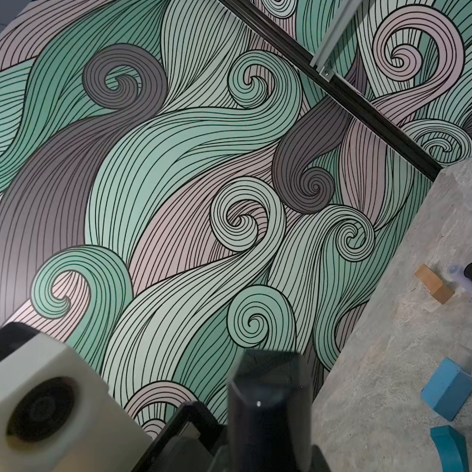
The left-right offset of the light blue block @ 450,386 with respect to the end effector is one hundred ninety-nine millimetres to the right.
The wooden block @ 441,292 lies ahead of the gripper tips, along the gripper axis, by two hundred ninety-eight millimetres.
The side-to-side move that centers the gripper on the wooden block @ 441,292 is two hundred fifty-seven millimetres to the right.
